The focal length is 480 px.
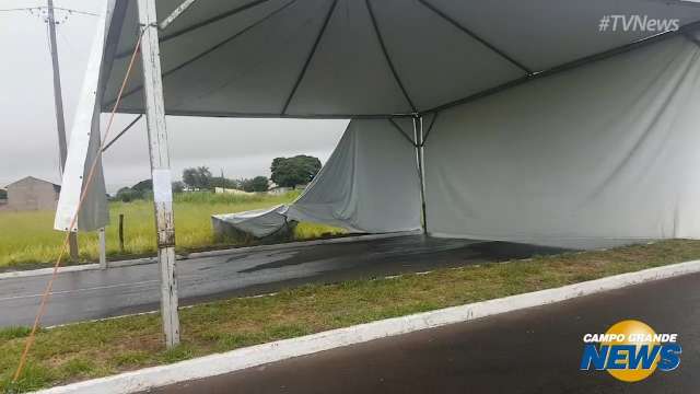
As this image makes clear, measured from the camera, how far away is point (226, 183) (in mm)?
15539

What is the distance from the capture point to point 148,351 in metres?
4.34

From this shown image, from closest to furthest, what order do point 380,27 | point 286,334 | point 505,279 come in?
point 286,334, point 505,279, point 380,27

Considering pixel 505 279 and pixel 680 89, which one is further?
pixel 680 89

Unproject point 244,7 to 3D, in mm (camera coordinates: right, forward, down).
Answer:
(-1624, 7379, -2919)

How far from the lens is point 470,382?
3709mm

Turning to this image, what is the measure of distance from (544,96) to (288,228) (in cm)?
762

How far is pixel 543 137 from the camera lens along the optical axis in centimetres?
1098

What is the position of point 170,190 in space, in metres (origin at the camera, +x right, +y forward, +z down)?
(-1.67, 4.45, -0.06)

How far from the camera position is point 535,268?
287 inches

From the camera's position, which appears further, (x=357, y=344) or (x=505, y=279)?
(x=505, y=279)

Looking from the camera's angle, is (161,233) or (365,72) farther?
(365,72)

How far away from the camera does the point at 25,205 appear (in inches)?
529

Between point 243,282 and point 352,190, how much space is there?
661 cm

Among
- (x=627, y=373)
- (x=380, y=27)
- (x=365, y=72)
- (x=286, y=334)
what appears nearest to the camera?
(x=627, y=373)

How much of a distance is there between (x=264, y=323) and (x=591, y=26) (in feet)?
22.9

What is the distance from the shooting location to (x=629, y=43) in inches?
348

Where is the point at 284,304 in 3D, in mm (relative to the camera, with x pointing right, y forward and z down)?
(-790, 5824, 1308)

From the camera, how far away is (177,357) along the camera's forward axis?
13.6 ft

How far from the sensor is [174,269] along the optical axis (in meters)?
4.44

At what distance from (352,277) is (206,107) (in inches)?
255

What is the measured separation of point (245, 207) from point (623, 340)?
12.0 metres

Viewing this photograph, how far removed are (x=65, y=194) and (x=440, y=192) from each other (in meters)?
10.9
